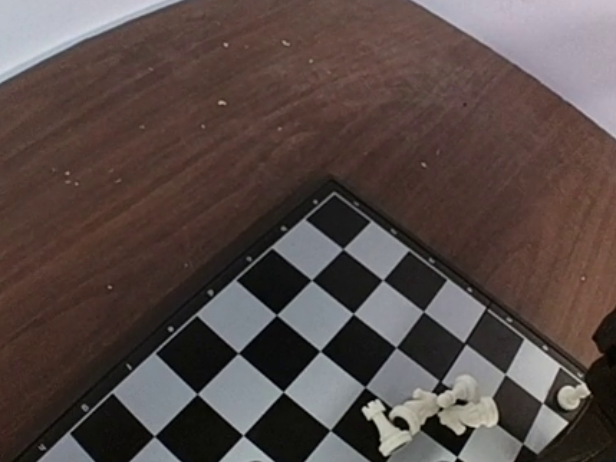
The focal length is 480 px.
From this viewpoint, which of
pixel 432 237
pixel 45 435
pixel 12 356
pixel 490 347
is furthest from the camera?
pixel 432 237

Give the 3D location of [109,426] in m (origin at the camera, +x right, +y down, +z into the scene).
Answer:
(-0.101, 0.097, 0.216)

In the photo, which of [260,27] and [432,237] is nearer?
[432,237]

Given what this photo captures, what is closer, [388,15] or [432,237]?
[432,237]

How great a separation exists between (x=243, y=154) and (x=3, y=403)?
0.778 ft

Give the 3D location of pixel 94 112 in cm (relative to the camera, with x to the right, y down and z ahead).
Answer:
(-17.3, -9.4, 35.7)

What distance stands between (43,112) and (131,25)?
0.464 ft

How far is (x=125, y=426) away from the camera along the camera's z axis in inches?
8.57

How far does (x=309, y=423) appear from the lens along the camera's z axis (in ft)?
0.77

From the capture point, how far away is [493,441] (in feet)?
0.80

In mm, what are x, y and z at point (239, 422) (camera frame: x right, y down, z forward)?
(-36, 96, 230)

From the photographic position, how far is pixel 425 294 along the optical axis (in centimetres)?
29.3

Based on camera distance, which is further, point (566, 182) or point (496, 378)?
point (566, 182)

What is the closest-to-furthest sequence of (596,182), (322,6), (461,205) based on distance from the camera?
(461,205) → (596,182) → (322,6)

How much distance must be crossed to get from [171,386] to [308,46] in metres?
0.35

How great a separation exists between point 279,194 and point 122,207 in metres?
0.11

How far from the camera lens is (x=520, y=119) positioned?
45.2cm

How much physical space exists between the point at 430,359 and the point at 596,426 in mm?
109

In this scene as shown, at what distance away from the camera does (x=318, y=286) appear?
0.28 m

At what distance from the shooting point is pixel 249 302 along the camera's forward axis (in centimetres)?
27.0

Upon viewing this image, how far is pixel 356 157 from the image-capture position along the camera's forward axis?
0.38 meters

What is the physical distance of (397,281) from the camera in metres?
0.29

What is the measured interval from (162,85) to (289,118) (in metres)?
0.11
